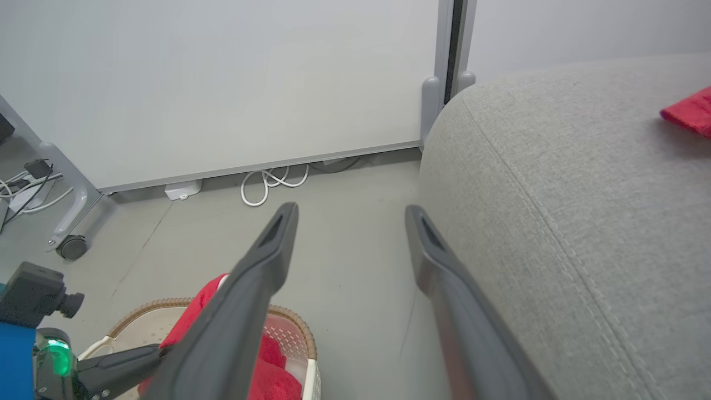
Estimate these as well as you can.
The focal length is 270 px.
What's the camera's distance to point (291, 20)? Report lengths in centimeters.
50.9 centimeters
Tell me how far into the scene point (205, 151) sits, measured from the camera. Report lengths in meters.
0.689 meters
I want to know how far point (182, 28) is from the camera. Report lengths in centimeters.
50.1 centimeters
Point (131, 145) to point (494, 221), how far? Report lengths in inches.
32.1 inches
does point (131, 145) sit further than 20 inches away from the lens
yes
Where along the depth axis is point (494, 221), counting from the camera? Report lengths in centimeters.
21.1 centimeters
